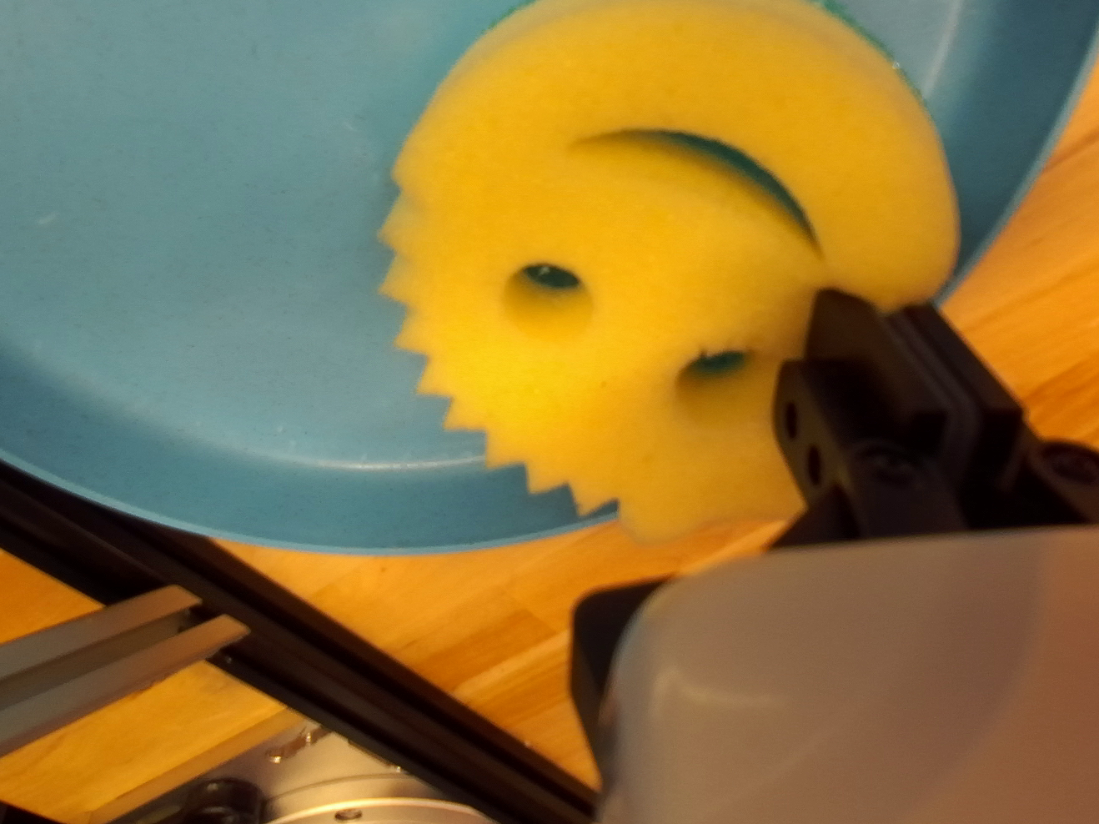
Estimate the distance between the camera and the blue plate. Roughly is fine. Answer: Roughly 187 mm from the viewpoint.
Give the depth of the round yellow sponge relative to the camera. Roughly is fine. Answer: Depth: 146 mm.
How wide is the round yellow sponge, for grasping purposes? Roughly is fine. Answer: It measures about 74 mm.
